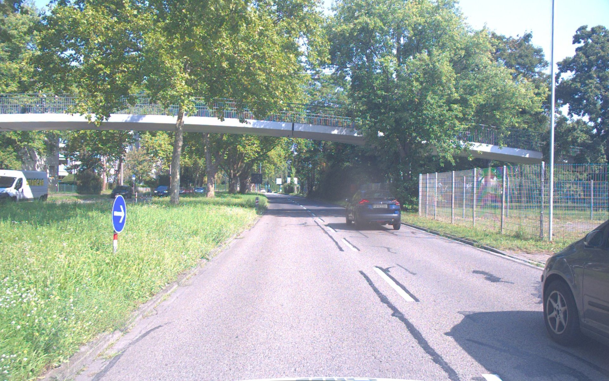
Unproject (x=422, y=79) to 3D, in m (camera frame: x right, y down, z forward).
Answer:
(5.50, -5.00, 24.85)

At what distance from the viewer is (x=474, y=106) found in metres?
26.2

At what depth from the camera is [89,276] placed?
21.0ft

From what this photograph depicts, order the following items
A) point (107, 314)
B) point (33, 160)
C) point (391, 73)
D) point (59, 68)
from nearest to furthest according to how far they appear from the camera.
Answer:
point (107, 314) < point (59, 68) < point (391, 73) < point (33, 160)

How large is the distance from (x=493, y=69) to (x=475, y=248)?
15.1 metres

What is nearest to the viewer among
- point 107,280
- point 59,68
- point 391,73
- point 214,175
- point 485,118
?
point 107,280

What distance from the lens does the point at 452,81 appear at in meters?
24.7

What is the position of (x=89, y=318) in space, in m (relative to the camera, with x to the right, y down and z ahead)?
(-2.09, 1.19, 4.87)

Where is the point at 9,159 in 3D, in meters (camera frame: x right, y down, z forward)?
(-27.30, -2.46, 46.71)

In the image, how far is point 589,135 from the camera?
30587mm

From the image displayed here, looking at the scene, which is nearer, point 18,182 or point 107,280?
point 107,280

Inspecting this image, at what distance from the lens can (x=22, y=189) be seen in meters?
35.3

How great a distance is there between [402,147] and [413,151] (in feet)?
2.35

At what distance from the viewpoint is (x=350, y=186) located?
53547 mm

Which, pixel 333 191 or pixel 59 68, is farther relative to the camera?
pixel 333 191

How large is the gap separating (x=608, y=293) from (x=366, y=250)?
29.6 feet

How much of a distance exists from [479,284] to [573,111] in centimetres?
3320

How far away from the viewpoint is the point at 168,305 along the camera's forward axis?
687 centimetres

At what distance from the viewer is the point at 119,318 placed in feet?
17.7

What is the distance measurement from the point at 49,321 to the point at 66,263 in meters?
1.88

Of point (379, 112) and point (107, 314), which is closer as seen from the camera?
point (107, 314)

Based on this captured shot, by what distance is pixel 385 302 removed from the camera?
23.4ft

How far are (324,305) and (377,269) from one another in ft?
10.8
